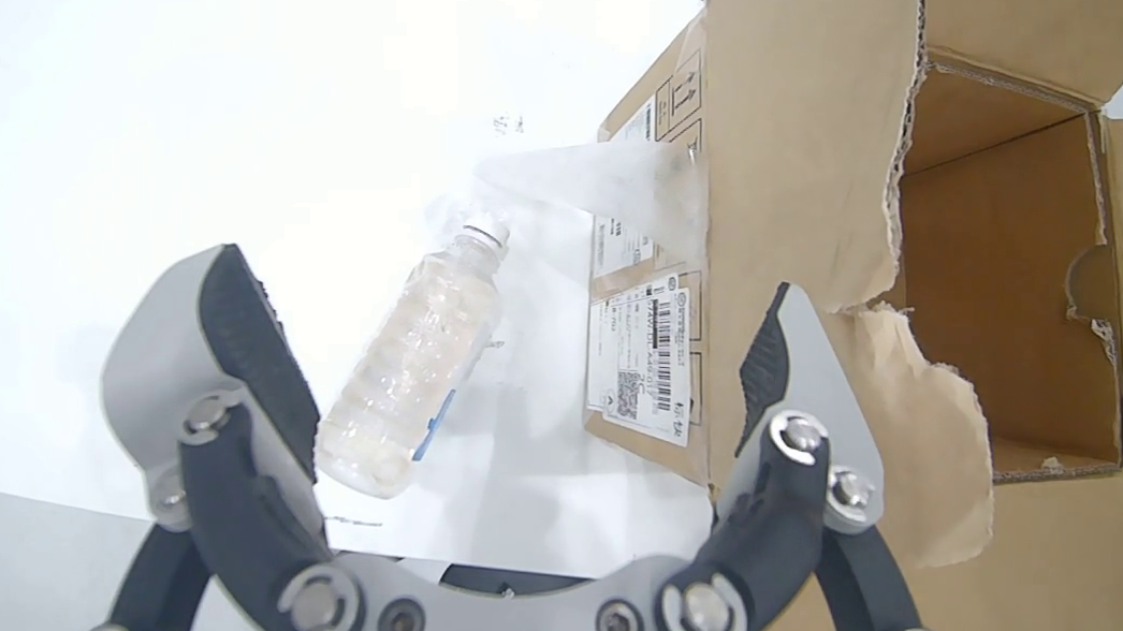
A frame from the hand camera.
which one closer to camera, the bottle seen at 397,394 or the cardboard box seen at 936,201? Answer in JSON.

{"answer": "bottle"}

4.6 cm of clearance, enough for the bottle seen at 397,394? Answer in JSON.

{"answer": false}

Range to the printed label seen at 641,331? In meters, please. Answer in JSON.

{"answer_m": 0.28}

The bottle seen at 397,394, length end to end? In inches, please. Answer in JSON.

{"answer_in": 7}

